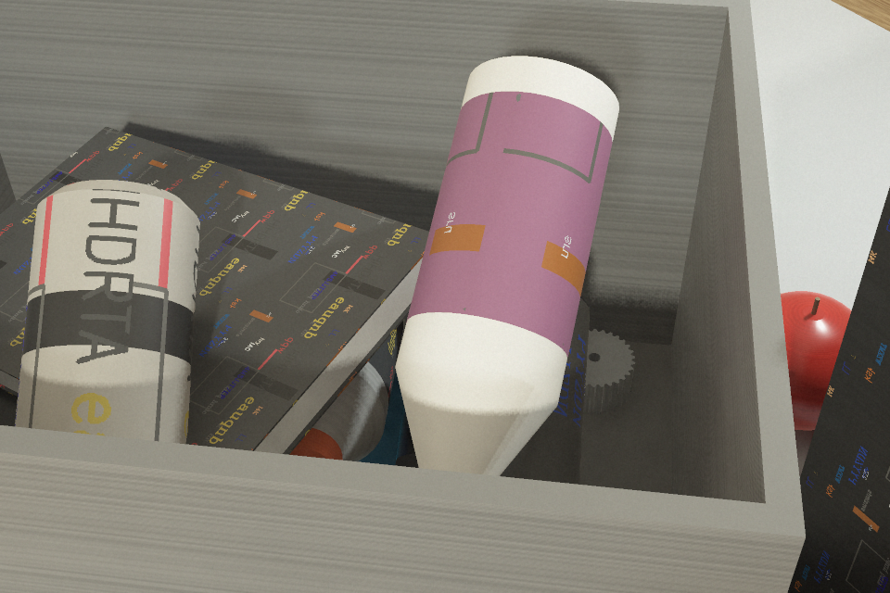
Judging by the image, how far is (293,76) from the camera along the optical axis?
0.585 m

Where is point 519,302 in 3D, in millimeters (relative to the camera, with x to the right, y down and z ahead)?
(26, 2, 403)

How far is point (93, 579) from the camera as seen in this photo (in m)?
0.382

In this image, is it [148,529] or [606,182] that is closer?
[148,529]

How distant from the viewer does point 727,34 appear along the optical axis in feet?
1.710

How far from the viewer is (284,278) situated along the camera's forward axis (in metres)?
0.480

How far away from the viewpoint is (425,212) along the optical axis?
2.078ft

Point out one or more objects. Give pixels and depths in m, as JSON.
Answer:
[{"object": "jar", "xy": [110, 313], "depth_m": 0.407}]

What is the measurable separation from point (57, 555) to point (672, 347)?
1.275 feet

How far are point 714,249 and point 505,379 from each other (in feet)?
0.488

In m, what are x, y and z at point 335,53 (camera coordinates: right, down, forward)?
(-0.054, -0.120, 0.573)

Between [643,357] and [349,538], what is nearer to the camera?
[349,538]

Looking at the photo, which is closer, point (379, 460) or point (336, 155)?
point (379, 460)

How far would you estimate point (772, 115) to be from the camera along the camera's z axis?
0.854 meters

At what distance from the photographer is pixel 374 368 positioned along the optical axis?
1.636ft

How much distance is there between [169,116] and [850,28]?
1.936 ft

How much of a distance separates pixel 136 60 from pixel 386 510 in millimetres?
345

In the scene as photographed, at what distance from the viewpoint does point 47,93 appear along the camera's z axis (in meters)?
0.614
